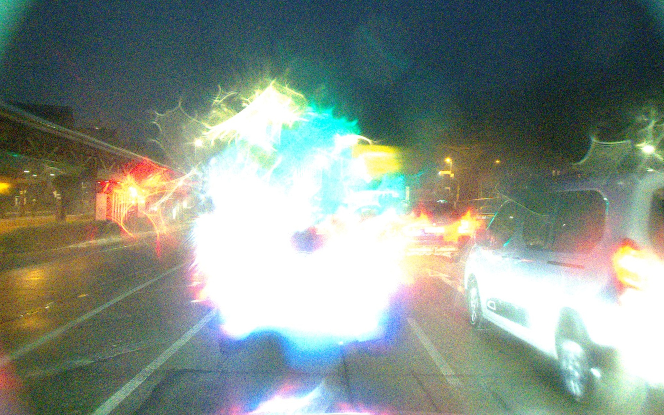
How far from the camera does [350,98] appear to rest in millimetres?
47916

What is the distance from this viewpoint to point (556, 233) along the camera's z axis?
516cm

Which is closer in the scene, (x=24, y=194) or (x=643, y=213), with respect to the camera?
(x=643, y=213)

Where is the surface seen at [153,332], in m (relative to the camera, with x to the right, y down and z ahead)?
(-2.27, 1.51, 6.86)

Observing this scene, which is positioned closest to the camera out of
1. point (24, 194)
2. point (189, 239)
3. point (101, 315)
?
point (101, 315)

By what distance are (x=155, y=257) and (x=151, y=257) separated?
225 millimetres

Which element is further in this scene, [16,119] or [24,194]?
[24,194]

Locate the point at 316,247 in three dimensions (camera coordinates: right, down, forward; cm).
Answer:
(-19, 39, 526)

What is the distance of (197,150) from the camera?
44.3 feet

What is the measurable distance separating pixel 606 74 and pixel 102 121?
5718 cm

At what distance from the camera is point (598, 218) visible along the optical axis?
381 centimetres

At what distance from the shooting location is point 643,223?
12.2 ft

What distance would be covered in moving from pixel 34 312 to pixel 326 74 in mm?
5659

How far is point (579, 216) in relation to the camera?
481cm

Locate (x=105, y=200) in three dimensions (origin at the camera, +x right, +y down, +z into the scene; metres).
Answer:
(-12.22, -0.19, 29.41)

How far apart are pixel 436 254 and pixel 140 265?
7.80 meters

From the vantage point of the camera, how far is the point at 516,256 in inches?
230

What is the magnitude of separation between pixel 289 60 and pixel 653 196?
3.25m

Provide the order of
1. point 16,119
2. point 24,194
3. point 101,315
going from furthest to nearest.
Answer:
point 24,194 > point 16,119 > point 101,315

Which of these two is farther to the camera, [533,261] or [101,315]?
[101,315]

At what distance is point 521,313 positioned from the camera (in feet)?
18.5

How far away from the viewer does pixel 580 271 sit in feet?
14.4

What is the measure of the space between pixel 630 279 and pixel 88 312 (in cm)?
692
